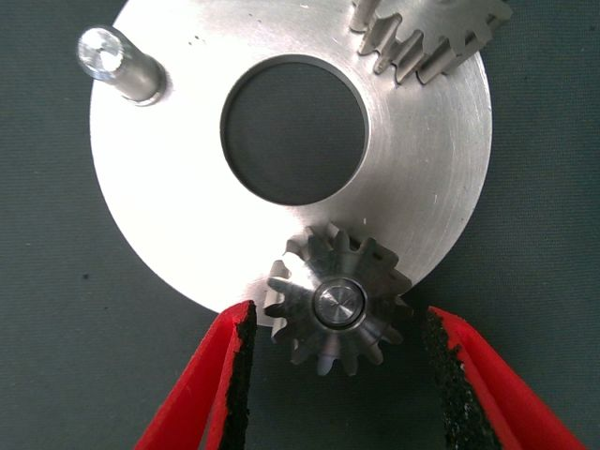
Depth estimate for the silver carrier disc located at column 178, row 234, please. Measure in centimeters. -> 12.2
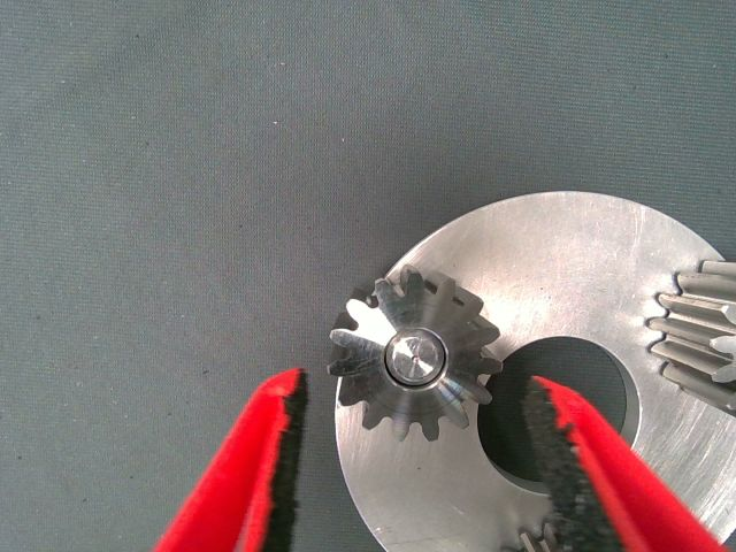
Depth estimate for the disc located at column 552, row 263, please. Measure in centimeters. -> 12.3
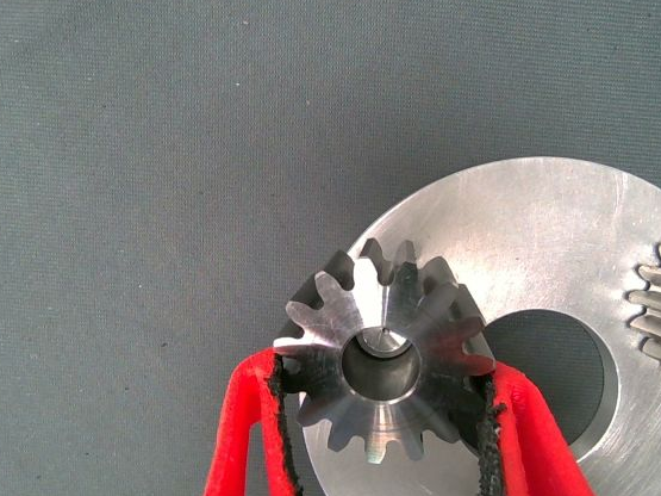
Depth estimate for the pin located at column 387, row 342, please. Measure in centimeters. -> 9.5
